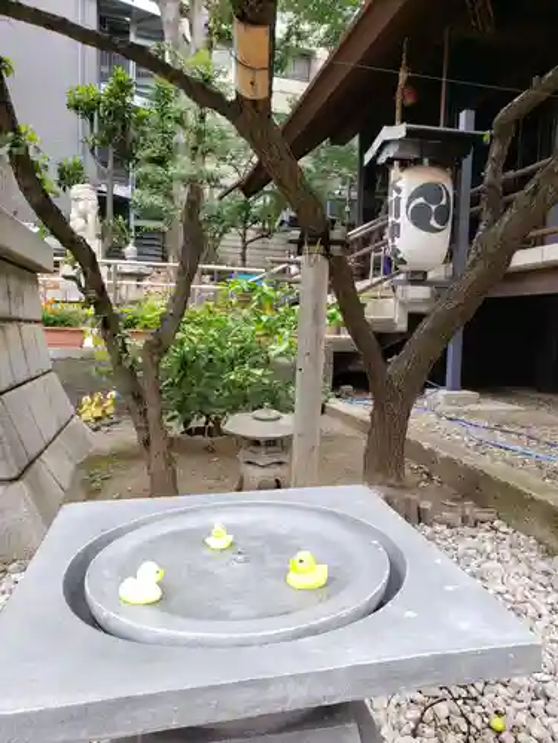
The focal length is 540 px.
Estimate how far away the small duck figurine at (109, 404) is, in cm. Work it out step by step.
Endpoints: (111, 390), (109, 418)
Physical size ≈ 30.4 cm
Size in the image = √((111 - 109)² + (418 - 390)²) = 28 px
Distance from the camera = focal length × physical size / size in the image = 540 × 30.4 / 28 = 586.3 cm
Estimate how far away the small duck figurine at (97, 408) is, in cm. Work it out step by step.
Endpoints: (97, 392), (97, 422)
Physical size ≈ 32.8 cm
Size in the image = 422 - 392 = 30 px
Distance from the camera = focal length × physical size / size in the image = 540 × 32.8 / 30 = 590.4 cm
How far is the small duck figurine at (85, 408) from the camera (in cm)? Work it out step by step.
Endpoints: (88, 394), (87, 424)
Physical size ≈ 31.9 cm
Size in the image = √((88 - 87)² + (424 - 394)²) = 30 px
Distance from the camera = focal length × physical size / size in the image = 540 × 31.9 / 30 = 574.2 cm
